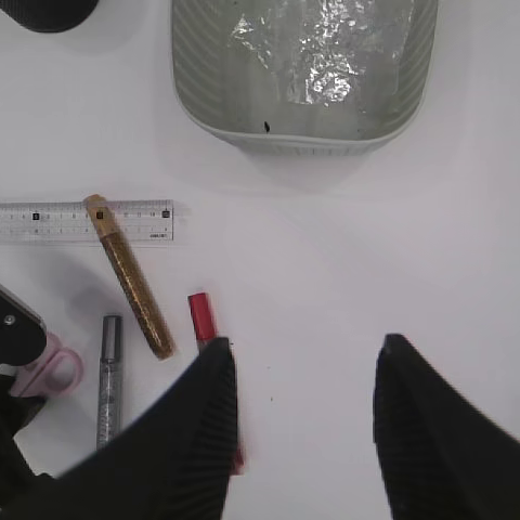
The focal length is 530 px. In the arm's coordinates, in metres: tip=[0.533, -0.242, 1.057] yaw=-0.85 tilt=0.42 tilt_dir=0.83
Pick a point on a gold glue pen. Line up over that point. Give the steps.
Gold glue pen: pixel (114, 243)
Spot straight below the gripper: (313, 269)
Error right in the image ≈ -0.143 m
Error up in the image ≈ 0.021 m
Image right, in the arm's axes = (cos(yaw), sin(yaw)) = (cos(-0.85), sin(-0.85)) = (0.660, -0.751)
Image up, in the arm's axes = (-sin(yaw), cos(yaw)) = (0.751, 0.660)
Move = error right * image right + error up * image up = -0.143 * (0.660, -0.751) + 0.021 * (0.751, 0.660) = (-0.079, 0.121) m
Goal = tip + move = (0.533, -0.242) + (-0.079, 0.121) = (0.454, -0.121) m
Distance to move = sqrt((-0.079)^2 + 0.121^2) = 0.145 m
Lined up before the move (within 0.02 m)? 0.145 >= 0.02, so no
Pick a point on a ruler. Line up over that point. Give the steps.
Ruler: pixel (145, 221)
Spot straight below the gripper: (313, 269)
Error right in the image ≈ -0.125 m
Error up in the image ≈ 0.037 m
Image right, in the arm's axes = (cos(yaw), sin(yaw)) = (cos(-0.85), sin(-0.85)) = (0.660, -0.751)
Image up, in the arm's axes = (-sin(yaw), cos(yaw)) = (0.751, 0.660)
Move = error right * image right + error up * image up = -0.125 * (0.660, -0.751) + 0.037 * (0.751, 0.660) = (-0.055, 0.118) m
Goal = tip + move = (0.533, -0.242) + (-0.055, 0.118) = (0.478, -0.124) m
Distance to move = sqrt((-0.055)^2 + 0.118^2) = 0.130 m
Lined up before the move (within 0.02 m)? 0.130 >= 0.02, so no
